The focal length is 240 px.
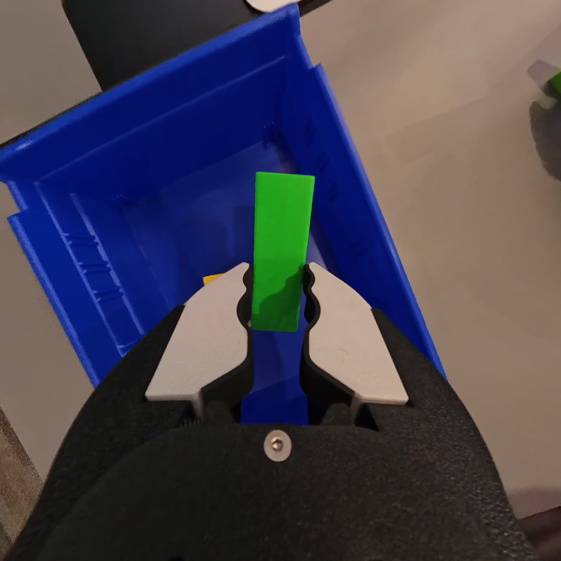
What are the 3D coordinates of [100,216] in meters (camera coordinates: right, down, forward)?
(-0.162, -0.058, 0.213)

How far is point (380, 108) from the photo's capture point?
0.754ft

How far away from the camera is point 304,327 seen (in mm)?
251

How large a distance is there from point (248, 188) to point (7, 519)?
2.012 meters

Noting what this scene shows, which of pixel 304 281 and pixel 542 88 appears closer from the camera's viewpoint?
pixel 304 281

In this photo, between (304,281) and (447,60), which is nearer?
(304,281)

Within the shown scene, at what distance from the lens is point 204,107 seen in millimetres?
171

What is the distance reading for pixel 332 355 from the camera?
0.244 ft

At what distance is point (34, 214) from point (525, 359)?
0.453 m

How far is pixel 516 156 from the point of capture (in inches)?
9.02

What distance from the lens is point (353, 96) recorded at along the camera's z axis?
230 mm

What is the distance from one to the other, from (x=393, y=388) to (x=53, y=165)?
0.789ft

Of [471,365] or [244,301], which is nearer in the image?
[244,301]

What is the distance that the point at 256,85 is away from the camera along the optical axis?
0.169m

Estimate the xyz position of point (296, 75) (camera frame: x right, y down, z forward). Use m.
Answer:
(0.011, -0.137, 0.158)

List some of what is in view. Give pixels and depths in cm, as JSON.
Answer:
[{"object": "green block", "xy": [282, 242], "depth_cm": 12.8}]

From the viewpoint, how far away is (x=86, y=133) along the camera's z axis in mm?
152

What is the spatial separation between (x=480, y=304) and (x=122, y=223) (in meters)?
0.377
